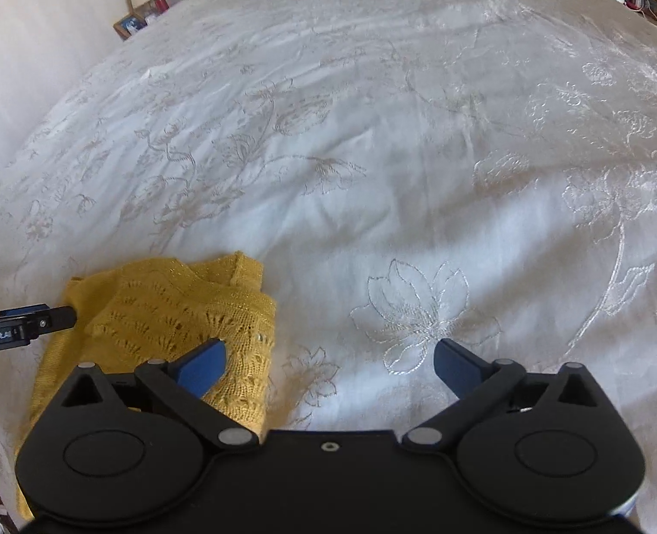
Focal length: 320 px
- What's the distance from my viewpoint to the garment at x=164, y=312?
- 17.2 centimeters
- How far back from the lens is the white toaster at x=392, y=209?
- no white toaster in view
